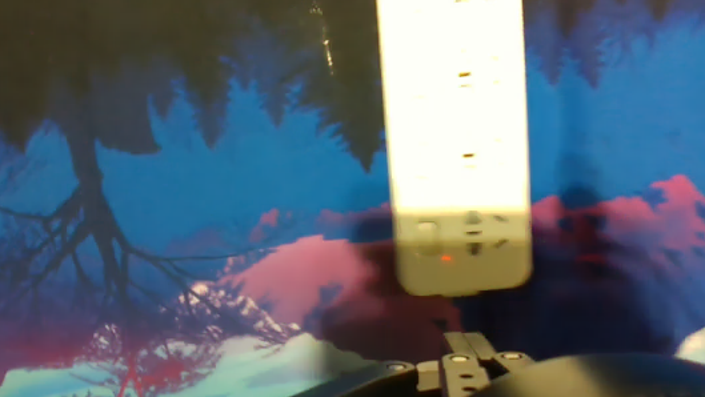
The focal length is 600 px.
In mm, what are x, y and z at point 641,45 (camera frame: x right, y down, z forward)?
(161, -85, 336)

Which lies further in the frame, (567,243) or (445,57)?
(567,243)

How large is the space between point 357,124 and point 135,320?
176mm

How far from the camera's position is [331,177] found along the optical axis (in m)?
0.347

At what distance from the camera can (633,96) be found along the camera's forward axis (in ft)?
1.116

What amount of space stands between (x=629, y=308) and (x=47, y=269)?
34.5 cm

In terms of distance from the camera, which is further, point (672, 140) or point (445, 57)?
point (672, 140)

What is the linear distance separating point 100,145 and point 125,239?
0.181 feet

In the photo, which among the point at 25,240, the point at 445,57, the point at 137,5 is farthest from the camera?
the point at 25,240

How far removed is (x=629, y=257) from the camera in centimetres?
35.4

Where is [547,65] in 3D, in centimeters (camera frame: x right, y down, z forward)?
(10.9, -7.4, 33.7)

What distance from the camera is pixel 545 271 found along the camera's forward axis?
0.354 metres

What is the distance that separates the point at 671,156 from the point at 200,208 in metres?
0.273

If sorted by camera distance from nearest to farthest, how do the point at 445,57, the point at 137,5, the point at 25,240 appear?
the point at 445,57
the point at 137,5
the point at 25,240

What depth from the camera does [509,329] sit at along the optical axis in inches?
14.15

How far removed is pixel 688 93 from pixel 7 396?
0.440 m

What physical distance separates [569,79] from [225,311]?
0.240m

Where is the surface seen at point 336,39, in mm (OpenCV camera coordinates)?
(-9, -88, 335)

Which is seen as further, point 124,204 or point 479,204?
point 124,204

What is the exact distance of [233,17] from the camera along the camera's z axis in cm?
33.4

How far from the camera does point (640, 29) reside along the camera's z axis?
1.099 ft

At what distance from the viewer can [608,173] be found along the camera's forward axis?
13.63 inches

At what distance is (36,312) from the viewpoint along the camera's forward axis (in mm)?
361
